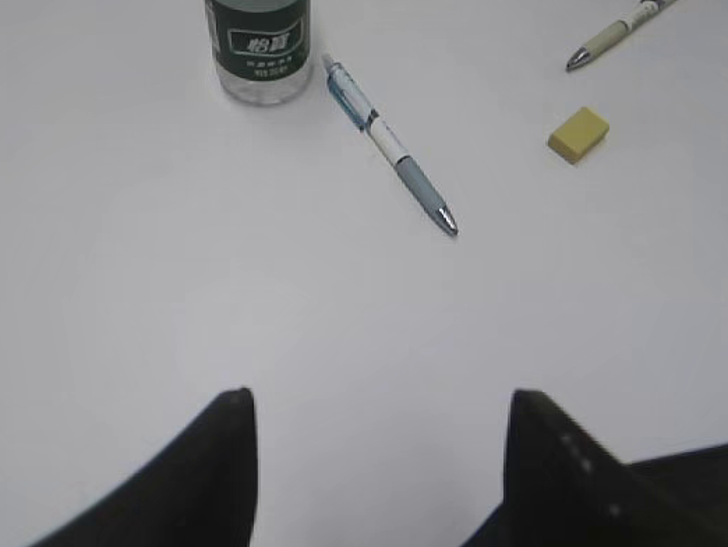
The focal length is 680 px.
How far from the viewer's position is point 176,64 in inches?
17.02

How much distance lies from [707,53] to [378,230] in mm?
269

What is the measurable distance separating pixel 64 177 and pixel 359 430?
21.9 cm

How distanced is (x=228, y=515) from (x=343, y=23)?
41.0cm

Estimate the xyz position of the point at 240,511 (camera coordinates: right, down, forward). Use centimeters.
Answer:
(-1.9, 3.7, 10.8)

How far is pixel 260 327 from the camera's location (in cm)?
35.7

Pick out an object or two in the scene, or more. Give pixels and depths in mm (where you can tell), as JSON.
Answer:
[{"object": "blue pen", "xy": [417, 186], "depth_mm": 394}, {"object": "water bottle", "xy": [254, 23]}]

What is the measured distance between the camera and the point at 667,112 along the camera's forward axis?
0.44 m

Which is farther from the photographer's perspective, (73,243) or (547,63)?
(547,63)

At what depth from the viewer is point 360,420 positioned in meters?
0.34

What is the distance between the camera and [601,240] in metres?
0.39

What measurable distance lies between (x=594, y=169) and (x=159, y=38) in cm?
28.7

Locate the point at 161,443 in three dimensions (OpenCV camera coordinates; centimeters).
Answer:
(-9.6, 8.0, 32.9)

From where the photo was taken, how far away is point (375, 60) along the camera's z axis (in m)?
0.44

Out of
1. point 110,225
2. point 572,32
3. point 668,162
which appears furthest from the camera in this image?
point 572,32

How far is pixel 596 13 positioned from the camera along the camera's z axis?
1.561 ft

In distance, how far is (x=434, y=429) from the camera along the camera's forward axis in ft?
1.11

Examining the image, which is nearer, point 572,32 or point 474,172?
point 474,172
